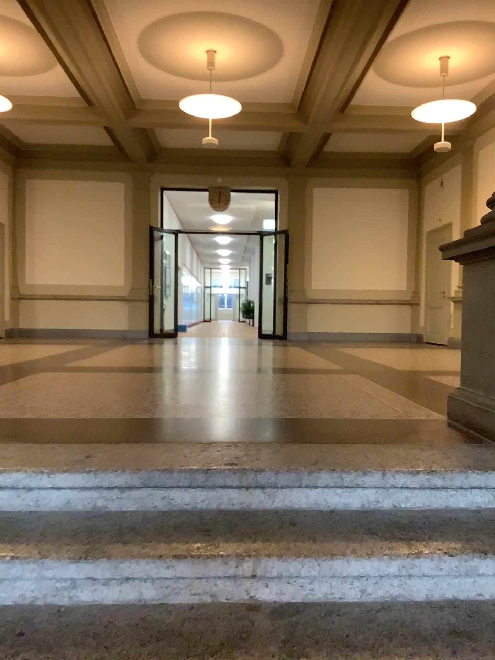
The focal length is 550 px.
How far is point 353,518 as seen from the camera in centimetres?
186

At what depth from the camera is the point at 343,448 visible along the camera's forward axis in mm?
2176

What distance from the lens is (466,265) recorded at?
2.56m

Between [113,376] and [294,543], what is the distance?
104 inches

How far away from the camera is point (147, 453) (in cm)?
208

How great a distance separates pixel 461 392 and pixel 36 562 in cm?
196

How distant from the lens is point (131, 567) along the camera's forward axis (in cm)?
159

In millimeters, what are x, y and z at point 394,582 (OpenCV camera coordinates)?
(439, 771, 1635)

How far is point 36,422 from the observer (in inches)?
102

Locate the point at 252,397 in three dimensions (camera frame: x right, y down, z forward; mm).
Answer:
(37, 449, 3334)

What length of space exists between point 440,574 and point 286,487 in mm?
562

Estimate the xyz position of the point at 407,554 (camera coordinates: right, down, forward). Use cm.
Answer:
(48, 69, 163)

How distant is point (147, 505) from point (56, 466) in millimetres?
347

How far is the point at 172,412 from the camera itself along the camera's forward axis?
9.43 feet

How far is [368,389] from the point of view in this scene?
3625 millimetres

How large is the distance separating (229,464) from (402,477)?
618 mm

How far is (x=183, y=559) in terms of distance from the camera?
1.60m

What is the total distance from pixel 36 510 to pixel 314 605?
971mm
